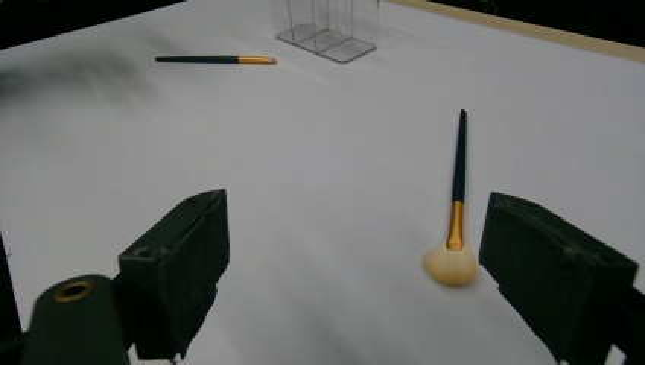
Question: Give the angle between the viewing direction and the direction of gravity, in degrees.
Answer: 45

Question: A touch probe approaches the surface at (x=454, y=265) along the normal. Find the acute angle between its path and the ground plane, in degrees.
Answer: 83

